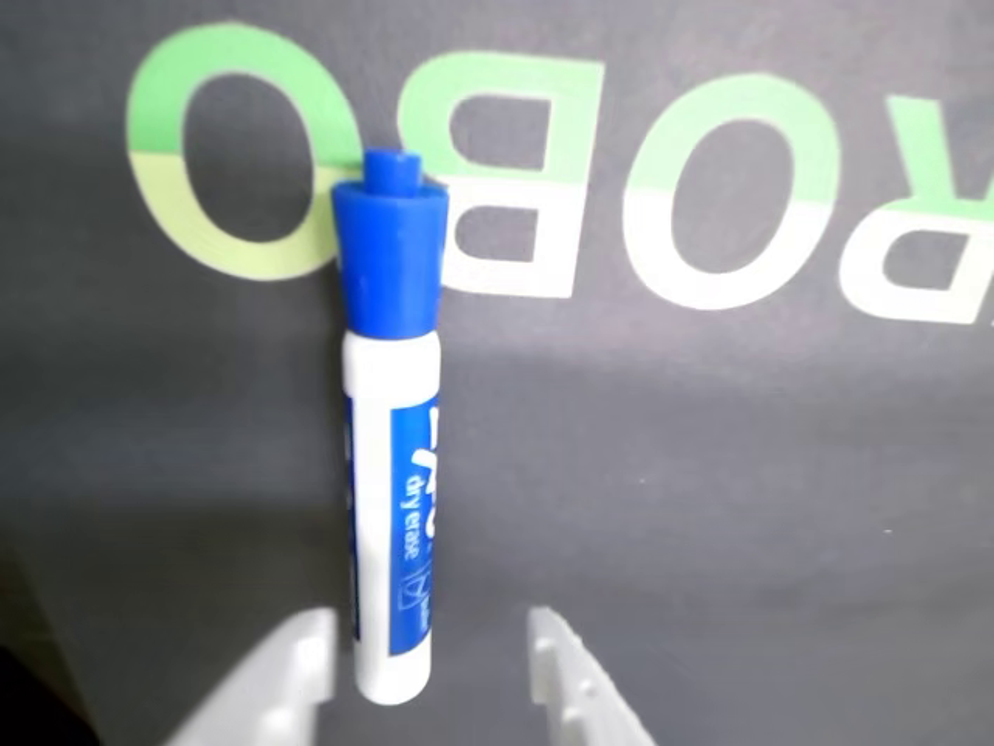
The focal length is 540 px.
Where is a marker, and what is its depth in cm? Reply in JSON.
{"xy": [389, 213], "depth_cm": 7.7}
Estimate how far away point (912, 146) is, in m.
0.094
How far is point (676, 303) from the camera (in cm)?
10.5
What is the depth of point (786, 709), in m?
0.165
